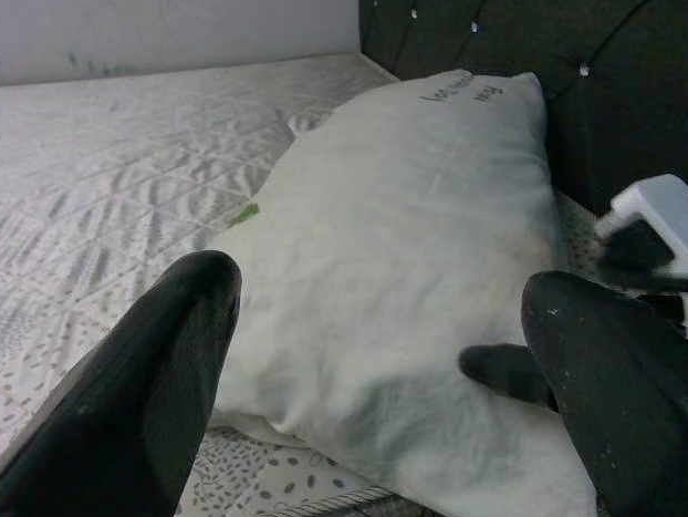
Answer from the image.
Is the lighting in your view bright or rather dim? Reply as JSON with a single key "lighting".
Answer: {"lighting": "rather dim"}
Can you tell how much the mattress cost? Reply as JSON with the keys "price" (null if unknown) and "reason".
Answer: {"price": null, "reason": "The photo shows no price for the mattress, so I can't tell what it cost."}
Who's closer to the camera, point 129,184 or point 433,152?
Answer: point 433,152
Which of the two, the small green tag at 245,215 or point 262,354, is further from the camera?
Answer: the small green tag at 245,215
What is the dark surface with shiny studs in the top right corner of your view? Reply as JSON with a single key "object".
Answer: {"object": "a dark, padded panel that looks like a tufted headboard"}
